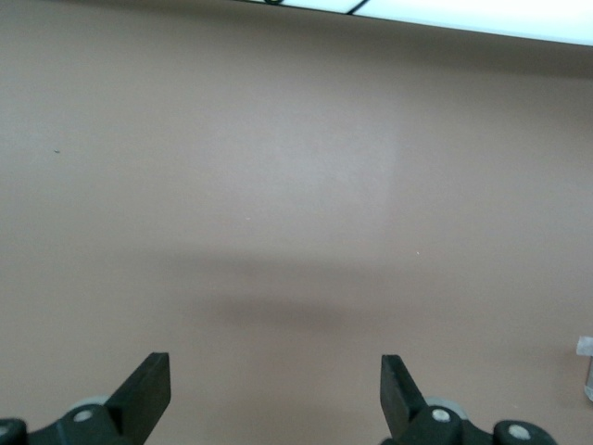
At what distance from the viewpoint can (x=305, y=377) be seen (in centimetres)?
58.1

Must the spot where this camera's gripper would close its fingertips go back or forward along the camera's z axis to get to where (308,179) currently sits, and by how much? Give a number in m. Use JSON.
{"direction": "forward", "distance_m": 0.399}

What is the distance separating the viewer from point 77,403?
0.579 m

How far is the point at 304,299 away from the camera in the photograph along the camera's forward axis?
57.4cm

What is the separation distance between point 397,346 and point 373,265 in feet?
0.452

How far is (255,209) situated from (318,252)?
0.396 ft

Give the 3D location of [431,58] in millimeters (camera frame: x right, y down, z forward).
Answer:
(205, -260, 554)

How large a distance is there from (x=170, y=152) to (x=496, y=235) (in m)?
0.532

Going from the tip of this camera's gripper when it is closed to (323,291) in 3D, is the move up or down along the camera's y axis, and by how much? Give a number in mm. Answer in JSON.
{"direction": "down", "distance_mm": 41}

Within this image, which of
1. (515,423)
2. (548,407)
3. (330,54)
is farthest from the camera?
(548,407)

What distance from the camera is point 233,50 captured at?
1.804 feet

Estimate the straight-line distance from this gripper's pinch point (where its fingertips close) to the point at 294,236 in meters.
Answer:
0.407

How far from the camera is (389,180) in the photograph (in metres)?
0.565

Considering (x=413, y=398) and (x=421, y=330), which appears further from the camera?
(x=421, y=330)

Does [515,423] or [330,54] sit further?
[330,54]

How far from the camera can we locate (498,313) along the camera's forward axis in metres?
0.579

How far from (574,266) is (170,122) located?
2.244 ft

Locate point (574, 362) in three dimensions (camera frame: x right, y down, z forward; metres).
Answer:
(0.452, 0.224, 0.585)

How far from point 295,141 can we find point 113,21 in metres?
0.332

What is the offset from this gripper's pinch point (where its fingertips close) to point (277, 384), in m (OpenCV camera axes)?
(-0.025, 0.194, 0.417)

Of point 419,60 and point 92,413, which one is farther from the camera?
point 419,60

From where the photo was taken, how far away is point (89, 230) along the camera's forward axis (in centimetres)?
56.5

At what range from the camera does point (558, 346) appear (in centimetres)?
58.3

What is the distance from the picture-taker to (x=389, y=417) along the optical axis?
0.136 m

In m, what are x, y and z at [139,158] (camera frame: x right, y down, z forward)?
(-0.250, -0.106, 0.559)

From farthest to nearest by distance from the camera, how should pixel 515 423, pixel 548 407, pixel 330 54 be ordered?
pixel 548 407 → pixel 330 54 → pixel 515 423

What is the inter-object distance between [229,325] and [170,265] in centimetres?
13.4
